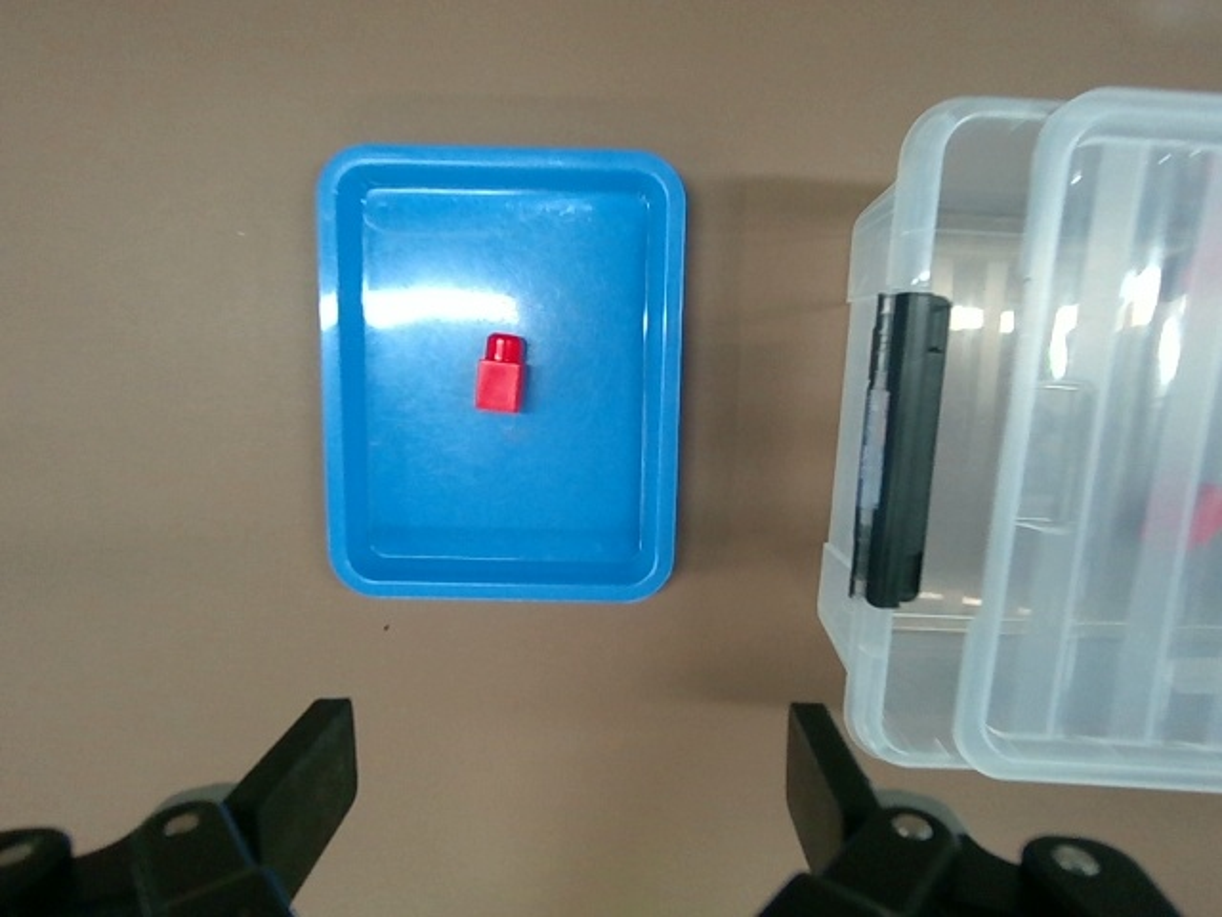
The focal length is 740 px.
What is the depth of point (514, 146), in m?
0.55
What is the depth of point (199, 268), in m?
0.56
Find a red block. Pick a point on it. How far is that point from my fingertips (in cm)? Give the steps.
Where the fingertips would meet: pixel (570, 746), depth: about 16.4 cm
Red block: pixel (503, 373), depth: about 53.9 cm
Ahead = object depth - fingertip depth = 53.9 - 16.4 = 37.5 cm
Right of the fingertips: about -7.2 cm
Down from the fingertips: about -13.0 cm
Total distance = sqrt(ahead^2 + right^2 + down^2) = sqrt(37.5^2 + (-7.2)^2 + (-13.0)^2) = 40.3 cm
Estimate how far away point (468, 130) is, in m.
0.55
